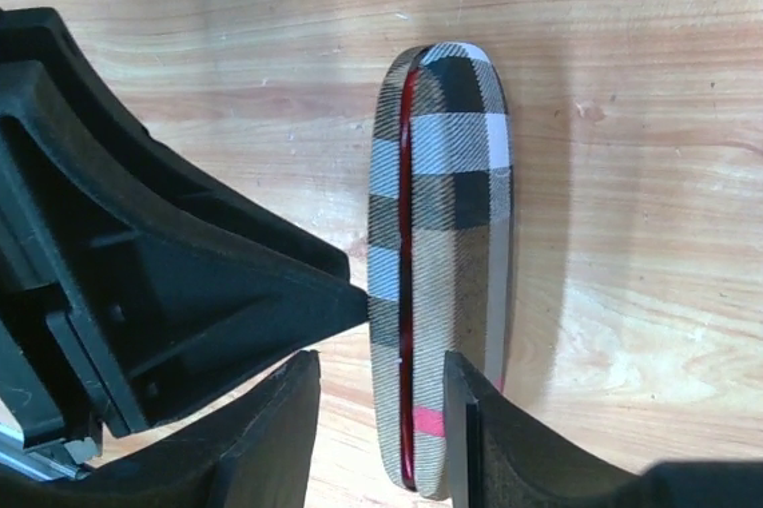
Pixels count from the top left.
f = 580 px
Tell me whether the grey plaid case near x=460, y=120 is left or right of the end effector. right
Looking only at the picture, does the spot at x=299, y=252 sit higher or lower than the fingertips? higher
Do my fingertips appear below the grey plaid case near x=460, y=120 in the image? yes
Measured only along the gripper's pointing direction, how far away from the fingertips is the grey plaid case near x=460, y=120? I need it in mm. 65
